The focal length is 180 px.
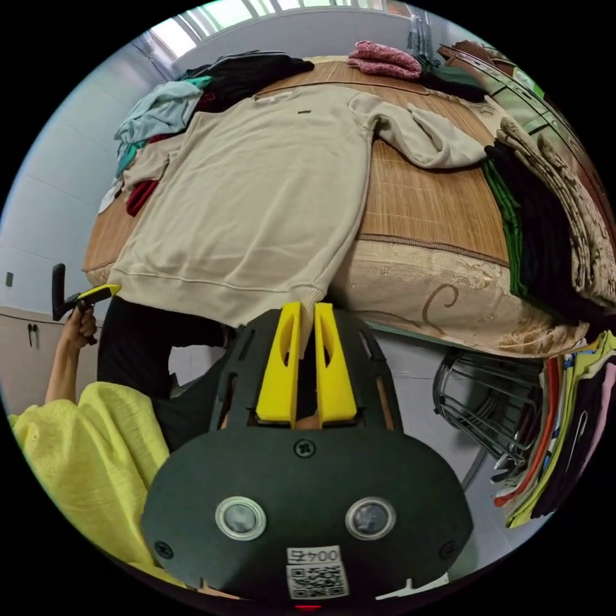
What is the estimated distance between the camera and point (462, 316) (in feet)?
0.90

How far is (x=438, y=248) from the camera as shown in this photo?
244 millimetres

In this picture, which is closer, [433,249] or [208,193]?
[433,249]

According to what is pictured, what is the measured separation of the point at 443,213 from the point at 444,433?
44.84 inches

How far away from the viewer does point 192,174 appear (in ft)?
1.26

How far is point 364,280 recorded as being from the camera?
0.937 ft

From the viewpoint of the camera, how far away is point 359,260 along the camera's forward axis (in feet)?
0.90

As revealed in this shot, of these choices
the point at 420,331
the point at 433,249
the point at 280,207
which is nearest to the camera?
the point at 433,249

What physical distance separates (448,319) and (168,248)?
0.68m

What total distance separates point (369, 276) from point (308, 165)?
0.27 metres

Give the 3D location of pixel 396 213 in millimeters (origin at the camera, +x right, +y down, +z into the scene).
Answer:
(162, -177, 269)

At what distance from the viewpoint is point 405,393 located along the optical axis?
809mm

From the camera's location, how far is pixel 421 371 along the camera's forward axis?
811 mm

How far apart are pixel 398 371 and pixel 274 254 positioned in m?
0.86

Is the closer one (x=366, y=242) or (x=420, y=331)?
(x=366, y=242)

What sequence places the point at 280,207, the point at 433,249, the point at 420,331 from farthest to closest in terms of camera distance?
the point at 420,331
the point at 280,207
the point at 433,249

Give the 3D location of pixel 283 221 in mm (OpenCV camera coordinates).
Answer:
(-41, -165, 300)

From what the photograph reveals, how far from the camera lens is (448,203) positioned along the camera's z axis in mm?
248

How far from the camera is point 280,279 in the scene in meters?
0.30

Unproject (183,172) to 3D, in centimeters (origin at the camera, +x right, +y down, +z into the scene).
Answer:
(-41.3, -46.7, 39.8)

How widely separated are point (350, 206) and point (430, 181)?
0.21 m

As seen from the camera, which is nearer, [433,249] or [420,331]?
[433,249]

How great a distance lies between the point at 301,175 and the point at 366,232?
0.610 feet
